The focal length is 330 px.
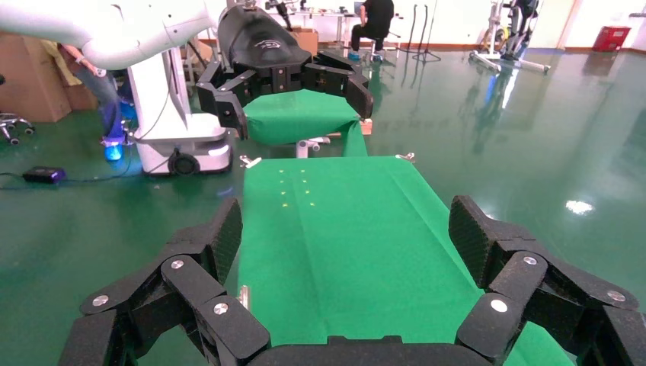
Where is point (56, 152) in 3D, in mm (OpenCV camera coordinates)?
(-1739, -219, 2130)

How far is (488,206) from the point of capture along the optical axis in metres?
1.79

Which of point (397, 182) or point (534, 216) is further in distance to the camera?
point (534, 216)

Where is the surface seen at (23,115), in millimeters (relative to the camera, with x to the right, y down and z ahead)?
(-2164, -512, 2364)

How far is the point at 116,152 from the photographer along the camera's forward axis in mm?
1980

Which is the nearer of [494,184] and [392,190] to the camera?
[392,190]

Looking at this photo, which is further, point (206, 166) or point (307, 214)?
point (206, 166)

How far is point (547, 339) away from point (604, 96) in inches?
147.67

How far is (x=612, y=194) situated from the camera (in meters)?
1.88

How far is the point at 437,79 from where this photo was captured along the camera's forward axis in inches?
146.03

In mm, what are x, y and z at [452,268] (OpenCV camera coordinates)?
(273, 175, 708)

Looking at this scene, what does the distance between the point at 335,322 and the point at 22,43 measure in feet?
9.00

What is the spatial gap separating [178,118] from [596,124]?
3.15m

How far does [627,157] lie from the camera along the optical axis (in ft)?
7.34

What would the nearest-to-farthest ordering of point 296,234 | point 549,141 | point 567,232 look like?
1. point 296,234
2. point 567,232
3. point 549,141

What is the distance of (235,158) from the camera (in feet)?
6.71

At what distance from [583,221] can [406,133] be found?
1272 millimetres

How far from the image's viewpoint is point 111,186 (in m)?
1.80

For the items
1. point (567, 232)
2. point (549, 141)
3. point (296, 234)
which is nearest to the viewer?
point (296, 234)

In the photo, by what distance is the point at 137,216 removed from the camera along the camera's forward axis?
1587 mm

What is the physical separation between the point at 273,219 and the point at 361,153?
706mm

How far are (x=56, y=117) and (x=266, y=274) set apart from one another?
2.64 meters

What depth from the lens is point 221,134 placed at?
1.87m
